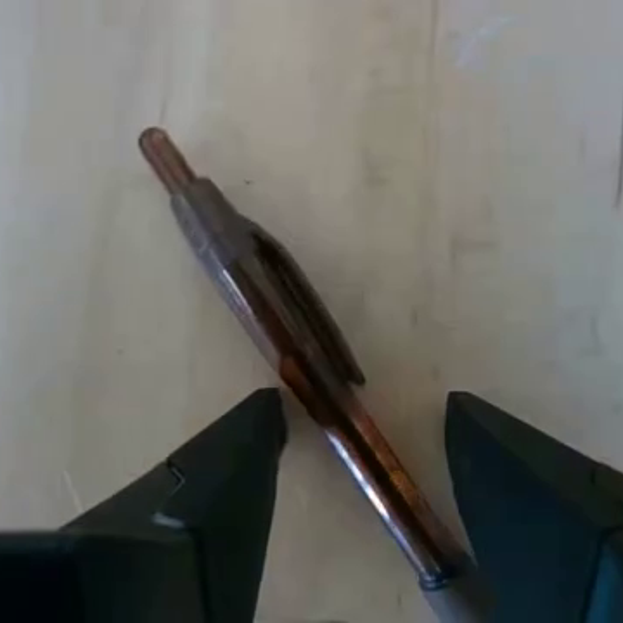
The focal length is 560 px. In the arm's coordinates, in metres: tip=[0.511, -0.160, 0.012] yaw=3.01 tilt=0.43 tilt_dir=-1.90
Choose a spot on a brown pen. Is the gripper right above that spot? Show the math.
Brown pen: pixel (272, 312)
Spot straight below the gripper: (362, 415)
Offset right in the picture ≈ -0.018 m
Offset up in the picture ≈ 0.019 m
Picture right, in the arm's axes = (cos(yaw), sin(yaw)) = (cos(3.01), sin(3.01)) = (-0.991, 0.131)
Picture up, in the arm's axes = (-sin(yaw), cos(yaw)) = (-0.131, -0.991)
Move = offset right × picture right + offset up × picture up = -0.018 × (-0.991, 0.131) + 0.019 × (-0.131, -0.991) = (0.015, -0.021) m
New position = tip + move = (0.511, -0.160) + (0.015, -0.021) = (0.526, -0.181) m
Length of the move = √(0.015² + (-0.021)²) = 0.026 m
Lined up (within 0.02 m)? 0.026 ≥ 0.02, so no
